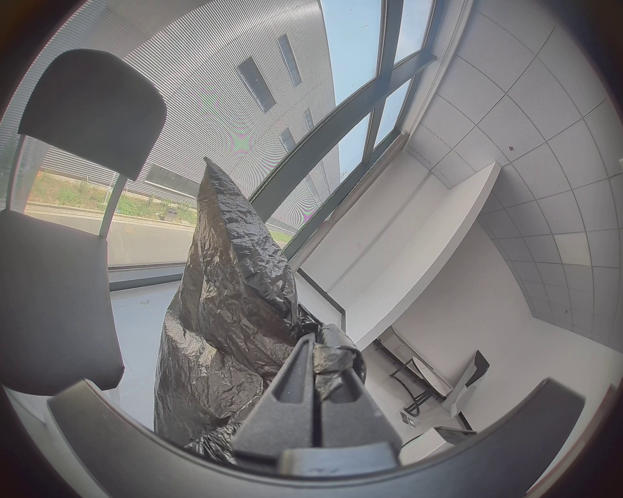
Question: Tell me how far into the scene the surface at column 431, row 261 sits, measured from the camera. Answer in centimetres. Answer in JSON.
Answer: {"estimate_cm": 140.1}

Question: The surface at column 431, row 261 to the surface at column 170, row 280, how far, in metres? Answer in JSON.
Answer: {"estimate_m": 2.063}

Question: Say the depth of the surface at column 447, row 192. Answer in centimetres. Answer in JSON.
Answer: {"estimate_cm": 224.3}

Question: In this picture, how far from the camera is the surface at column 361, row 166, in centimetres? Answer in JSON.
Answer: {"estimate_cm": 226.2}

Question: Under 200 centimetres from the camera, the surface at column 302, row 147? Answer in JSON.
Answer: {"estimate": true}

